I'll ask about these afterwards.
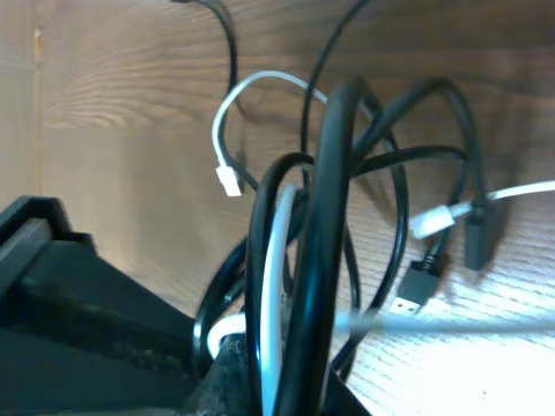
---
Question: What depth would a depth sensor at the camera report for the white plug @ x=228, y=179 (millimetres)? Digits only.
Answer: 311

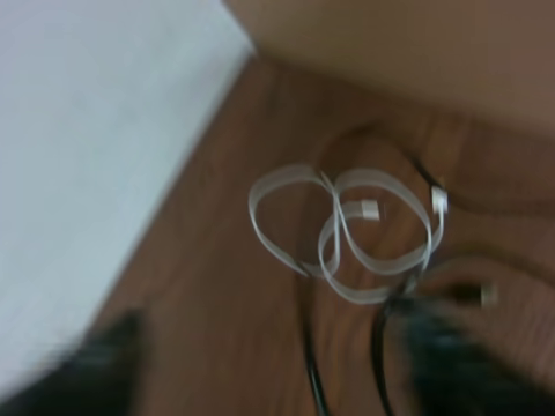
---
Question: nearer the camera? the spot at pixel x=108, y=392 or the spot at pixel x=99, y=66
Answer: spot at pixel x=108, y=392

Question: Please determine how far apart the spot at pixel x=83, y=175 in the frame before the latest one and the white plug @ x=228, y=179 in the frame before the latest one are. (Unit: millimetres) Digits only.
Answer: 399

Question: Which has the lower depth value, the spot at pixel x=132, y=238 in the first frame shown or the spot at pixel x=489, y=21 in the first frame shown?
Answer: spot at pixel x=489, y=21 in the first frame shown

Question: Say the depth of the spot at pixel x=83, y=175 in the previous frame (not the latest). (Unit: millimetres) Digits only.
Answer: 597

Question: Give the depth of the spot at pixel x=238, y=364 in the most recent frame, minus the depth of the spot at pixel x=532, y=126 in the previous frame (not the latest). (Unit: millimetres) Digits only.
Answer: 269

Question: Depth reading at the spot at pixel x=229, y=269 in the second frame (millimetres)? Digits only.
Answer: 468

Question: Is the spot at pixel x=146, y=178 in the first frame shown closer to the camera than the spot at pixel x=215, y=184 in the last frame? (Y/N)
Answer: Y

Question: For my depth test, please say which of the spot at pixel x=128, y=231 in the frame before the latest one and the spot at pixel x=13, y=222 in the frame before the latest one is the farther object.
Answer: spot at pixel x=128, y=231 in the frame before the latest one

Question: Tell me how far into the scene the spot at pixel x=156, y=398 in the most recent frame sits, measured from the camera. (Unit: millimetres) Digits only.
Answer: 466

